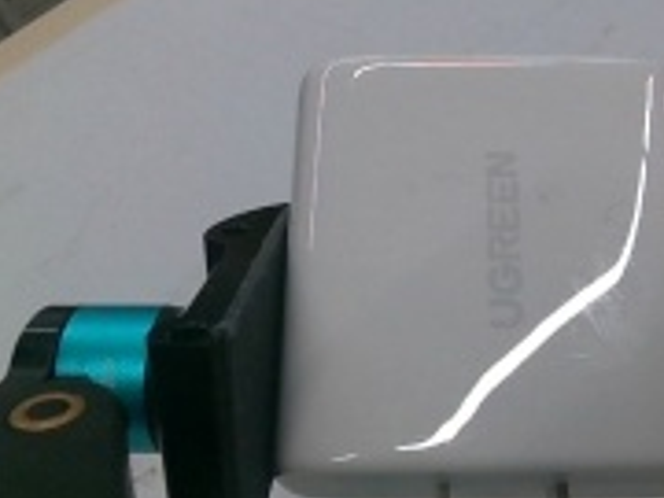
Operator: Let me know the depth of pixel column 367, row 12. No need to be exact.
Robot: From where the picture was taken, pixel column 367, row 12 is about 0.33 meters away.
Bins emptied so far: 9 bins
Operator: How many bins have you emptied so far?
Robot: I have emptied 9 bins so far.
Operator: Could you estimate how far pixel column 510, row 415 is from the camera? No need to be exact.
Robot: Pixel column 510, row 415 is at a depth of 0.07 meters.
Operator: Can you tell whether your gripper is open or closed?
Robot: No, I can't clearly tell from this view whether my gripper is open or closed.
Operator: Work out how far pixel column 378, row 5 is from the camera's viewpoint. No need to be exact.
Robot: In camera coordinates, pixel column 378, row 5 has a depth of 0.33 meters.
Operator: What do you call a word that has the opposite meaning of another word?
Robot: It is called an antonym.
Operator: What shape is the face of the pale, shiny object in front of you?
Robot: It is roughly rectangular with rounded corners.
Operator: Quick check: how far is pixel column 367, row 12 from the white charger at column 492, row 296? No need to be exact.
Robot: Pixel column 367, row 12 and the white charger at column 492, row 296 sit about 0.27 meters from each other.
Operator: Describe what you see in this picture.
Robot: A glossy white block marked UGREEN sits against a black piece, with a teal metallic part and another dark part at the lower left, in front of a pale surface.
